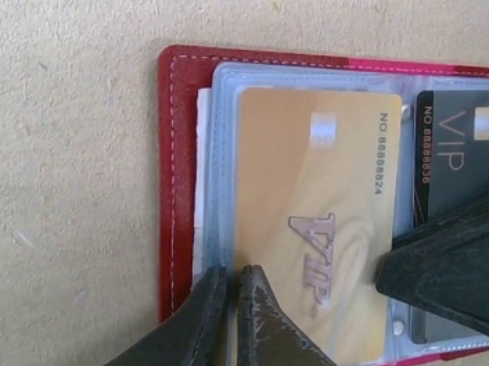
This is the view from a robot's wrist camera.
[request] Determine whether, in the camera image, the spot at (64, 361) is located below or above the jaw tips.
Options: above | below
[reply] below
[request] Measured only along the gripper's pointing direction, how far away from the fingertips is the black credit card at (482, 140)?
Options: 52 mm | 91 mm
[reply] 52 mm
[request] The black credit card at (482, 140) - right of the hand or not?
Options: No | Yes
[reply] Yes
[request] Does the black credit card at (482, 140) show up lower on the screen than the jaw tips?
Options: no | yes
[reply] no
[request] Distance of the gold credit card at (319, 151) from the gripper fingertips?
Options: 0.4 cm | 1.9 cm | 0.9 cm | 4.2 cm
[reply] 4.2 cm
